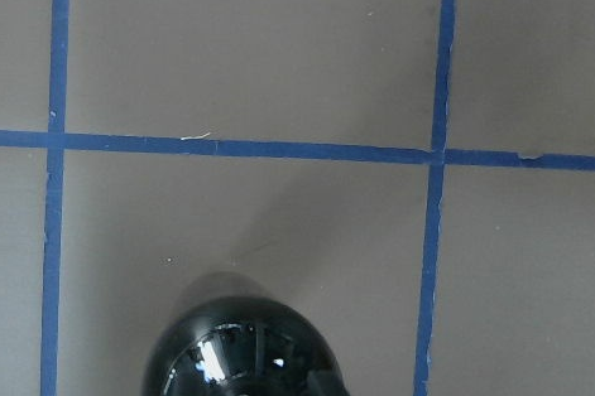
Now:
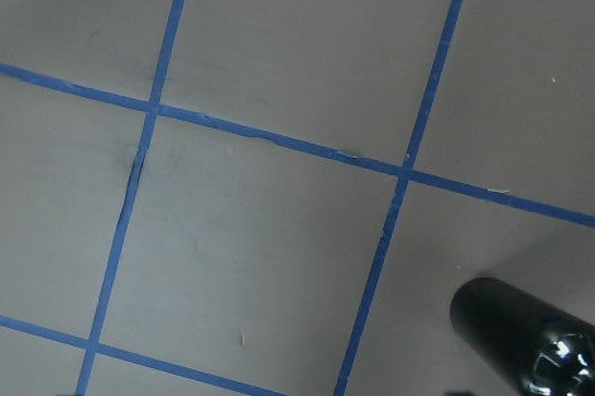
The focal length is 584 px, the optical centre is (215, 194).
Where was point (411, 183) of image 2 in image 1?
[68, 153]
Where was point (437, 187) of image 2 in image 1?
[108, 150]
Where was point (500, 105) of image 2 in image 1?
[167, 12]
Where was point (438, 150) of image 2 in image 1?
[95, 97]
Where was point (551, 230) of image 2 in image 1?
[284, 176]
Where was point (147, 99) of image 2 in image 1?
out of view
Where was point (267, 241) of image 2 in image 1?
out of view
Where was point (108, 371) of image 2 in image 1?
out of view
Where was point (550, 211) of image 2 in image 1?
[275, 150]
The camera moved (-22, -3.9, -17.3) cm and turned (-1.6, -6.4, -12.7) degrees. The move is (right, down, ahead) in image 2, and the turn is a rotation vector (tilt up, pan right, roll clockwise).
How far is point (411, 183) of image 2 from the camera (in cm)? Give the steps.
In image 1: (68, 153)
Lens distortion: small
With the camera's turn undone = (68, 153) rotated by (1.6, 6.4, 12.7) degrees = (149, 114)
Shift in x = 149 - 411 = -262 px
Pixels from centre = 149 - 215 = -66 px
Depth = (focal length * move right - pixels from centre * move ahead) / shift = (584 * (-22) - (-66) * (-17.3)) / (-262) = (-12848 - 1141.8) / (-262) = -13989.8 / (-262) = 53.4 cm
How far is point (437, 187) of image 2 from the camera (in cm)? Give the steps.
In image 1: (108, 150)
Lens distortion: small
With the camera's turn undone = (108, 150) rotated by (1.6, 6.4, 12.7) degrees = (187, 119)
Shift in x = 187 - 437 = -250 px
Pixels from centre = 187 - 215 = -28 px
Depth = (focal length * move right - pixels from centre * move ahead) / shift = (584 * (-22) - (-28) * (-17.3)) / (-250) = (-12848 - 484.4) / (-250) = -13332.4 / (-250) = 53.3 cm
